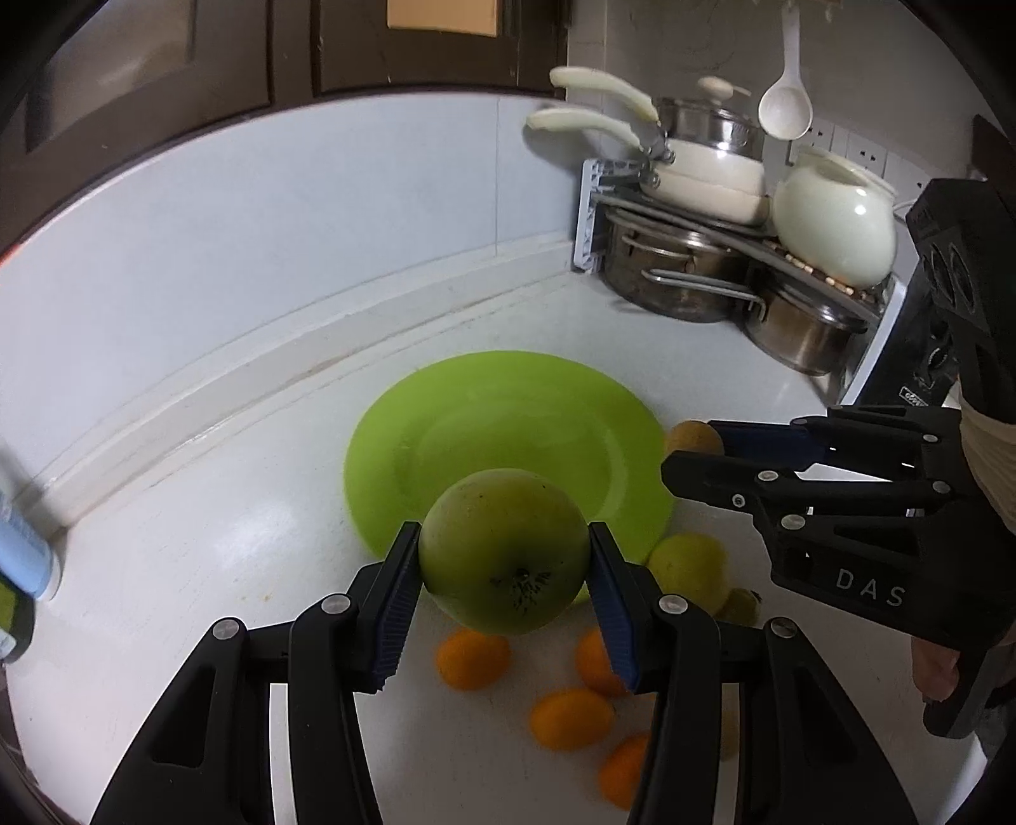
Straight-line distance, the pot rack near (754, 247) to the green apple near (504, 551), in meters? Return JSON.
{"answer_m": 0.407}

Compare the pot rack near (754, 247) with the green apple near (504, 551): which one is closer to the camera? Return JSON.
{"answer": "green apple"}

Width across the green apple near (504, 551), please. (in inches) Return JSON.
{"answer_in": 1.8}

